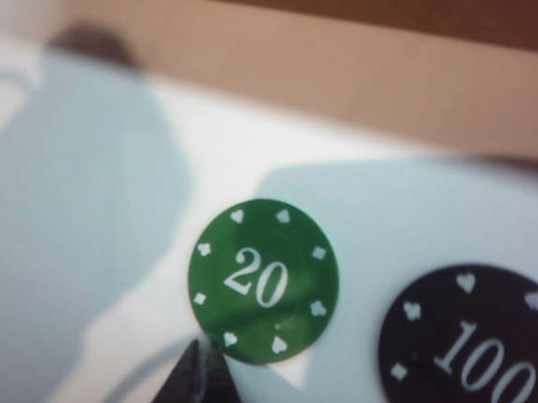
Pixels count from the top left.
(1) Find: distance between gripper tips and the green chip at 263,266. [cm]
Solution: Roughly 2.2 centimetres.
